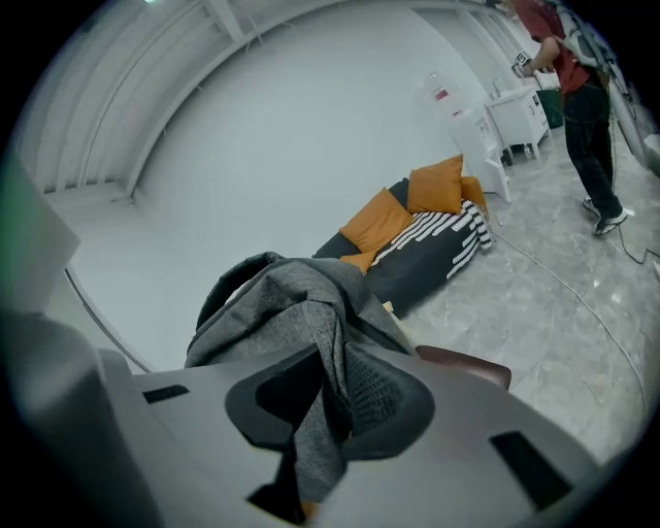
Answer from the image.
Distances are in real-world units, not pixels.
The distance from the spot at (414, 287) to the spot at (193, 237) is 261 cm.
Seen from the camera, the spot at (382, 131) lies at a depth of 137 cm.
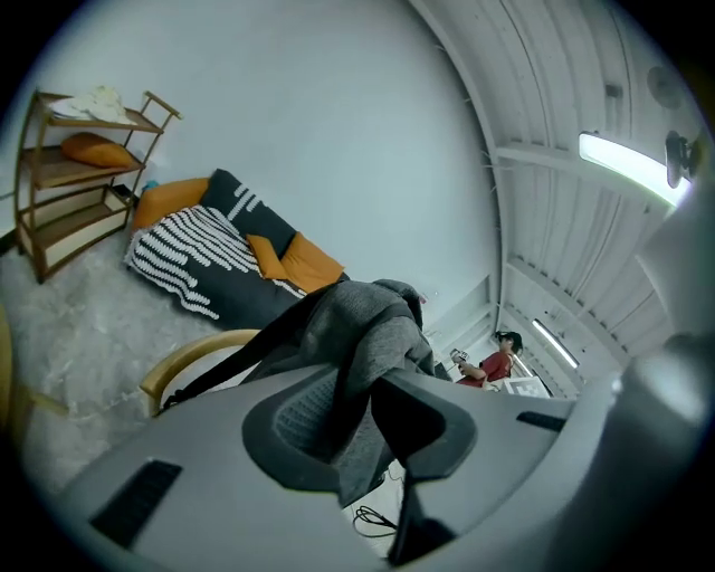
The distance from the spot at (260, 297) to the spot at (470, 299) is 451 cm.
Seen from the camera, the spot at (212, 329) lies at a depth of 102 cm.
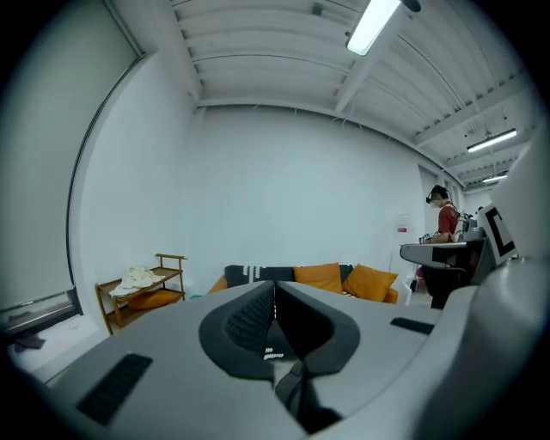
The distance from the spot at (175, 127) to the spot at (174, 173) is 69 cm.
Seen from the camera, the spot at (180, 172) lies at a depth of 173 cm.
